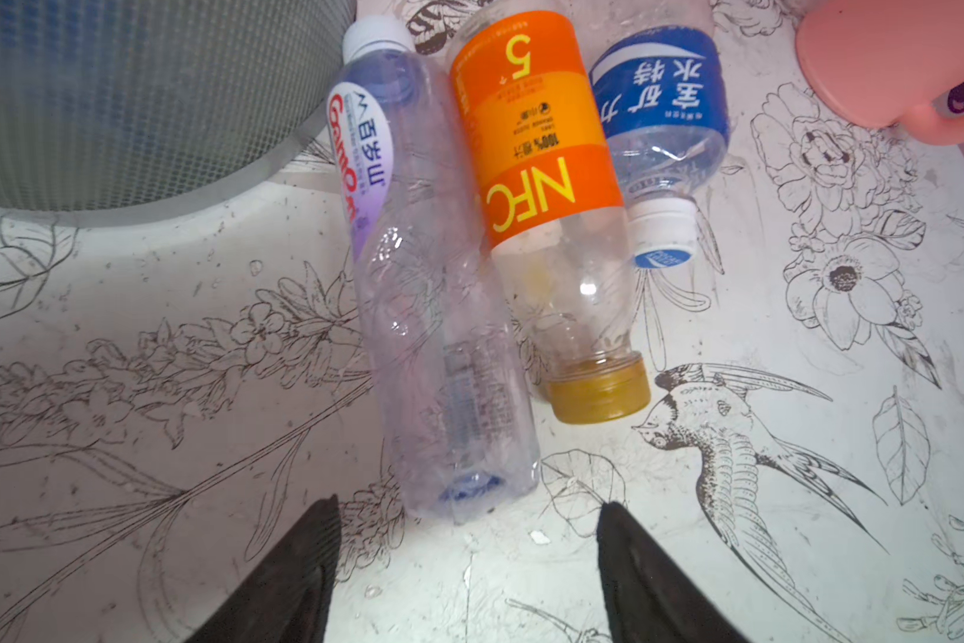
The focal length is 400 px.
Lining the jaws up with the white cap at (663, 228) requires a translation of 8.2 cm right and 3.8 cm up.
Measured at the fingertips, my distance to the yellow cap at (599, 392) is 7.4 cm.
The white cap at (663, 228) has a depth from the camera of 16.8 cm.
